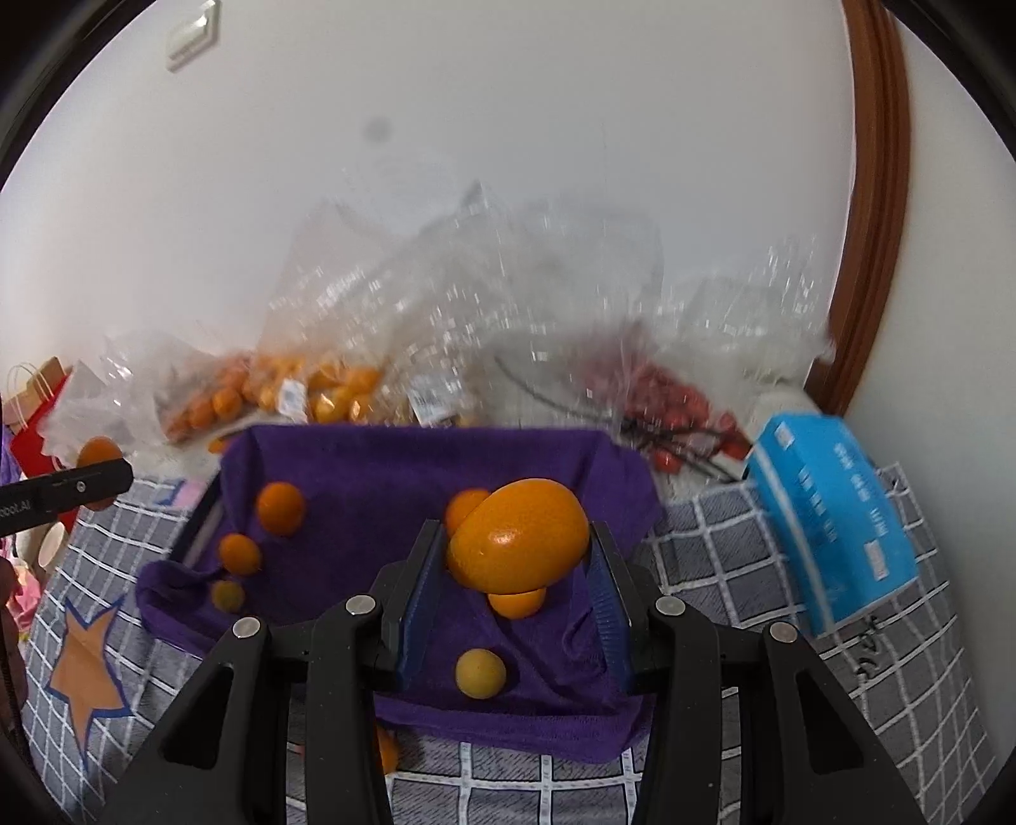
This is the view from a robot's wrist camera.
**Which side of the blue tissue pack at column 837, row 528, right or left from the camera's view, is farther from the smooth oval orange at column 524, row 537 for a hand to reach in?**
Right

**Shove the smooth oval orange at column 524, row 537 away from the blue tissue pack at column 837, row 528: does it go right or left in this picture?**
Left

